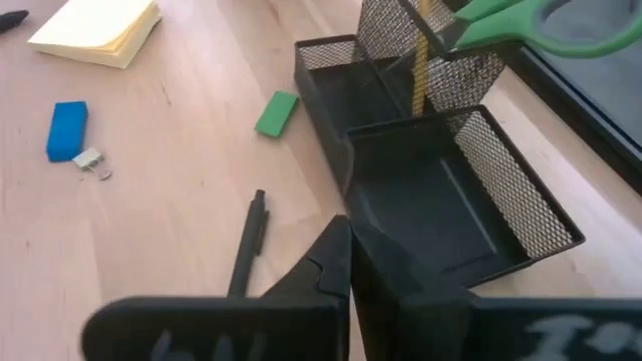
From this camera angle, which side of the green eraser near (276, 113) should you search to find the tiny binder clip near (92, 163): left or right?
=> left
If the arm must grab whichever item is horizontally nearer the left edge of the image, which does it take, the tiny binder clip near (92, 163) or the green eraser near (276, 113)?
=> the tiny binder clip
